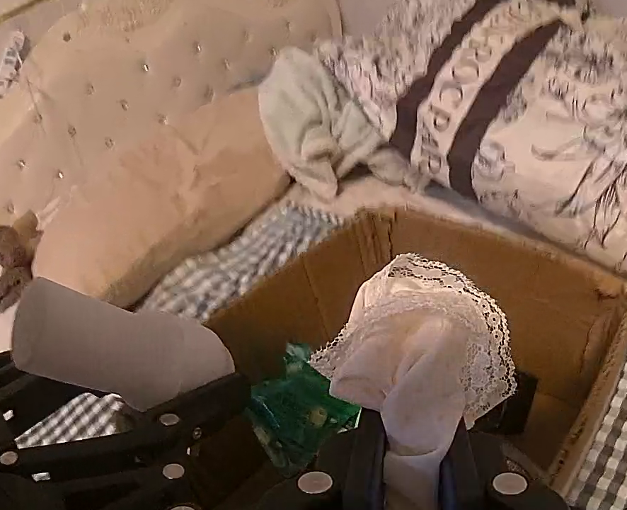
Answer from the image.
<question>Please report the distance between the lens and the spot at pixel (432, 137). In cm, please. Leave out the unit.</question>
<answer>50.9</answer>
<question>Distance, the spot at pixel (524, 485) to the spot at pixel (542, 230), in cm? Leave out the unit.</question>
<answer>45.3</answer>
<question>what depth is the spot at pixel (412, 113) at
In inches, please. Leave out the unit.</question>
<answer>20.7</answer>
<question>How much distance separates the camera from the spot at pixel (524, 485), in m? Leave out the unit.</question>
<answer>0.066</answer>
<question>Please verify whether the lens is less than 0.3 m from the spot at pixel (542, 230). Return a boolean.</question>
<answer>False</answer>
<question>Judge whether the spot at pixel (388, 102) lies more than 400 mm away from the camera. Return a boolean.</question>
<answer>True</answer>
